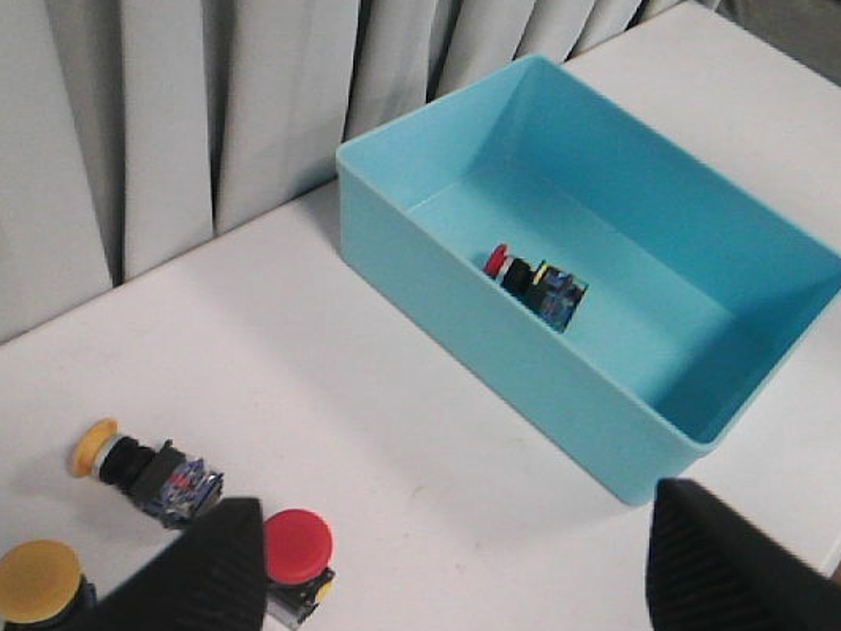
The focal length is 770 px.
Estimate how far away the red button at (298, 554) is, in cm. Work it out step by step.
True span ≈ 3.7 cm
Edge pixels: (298, 509), (298, 584)
Span in pixels = 584 − 509 = 75 px
Depth = focal length × true span / span in pixels = 770 × 3.7 / 75 = 38.0 cm
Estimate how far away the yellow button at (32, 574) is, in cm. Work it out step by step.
True span ≈ 3.7 cm
Edge pixels: (22, 544), (47, 619)
Span in pixels = √((47 − 22)² + (619 − 544)²) = 79 px
Depth = focal length × true span / span in pixels = 770 × 3.7 / 79 = 36.1 cm
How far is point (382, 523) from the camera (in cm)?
48.2
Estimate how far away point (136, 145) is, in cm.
45.1
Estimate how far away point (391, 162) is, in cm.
58.1
